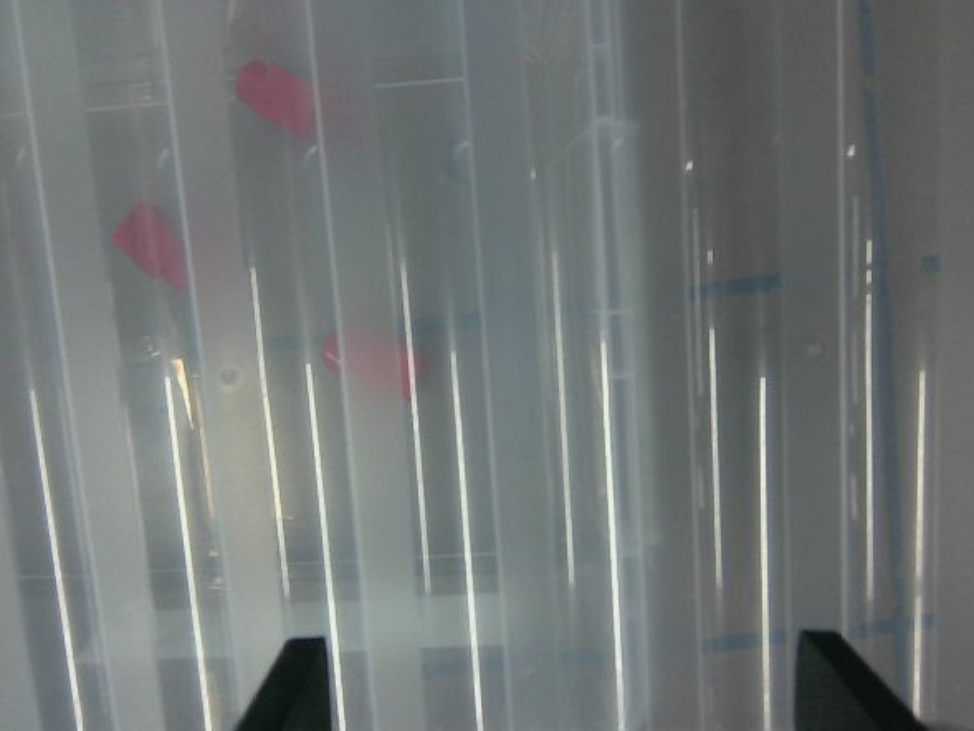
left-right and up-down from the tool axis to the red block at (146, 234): Left: 0.165 meters; up: 0.102 meters
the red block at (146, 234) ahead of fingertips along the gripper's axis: 0.178 meters
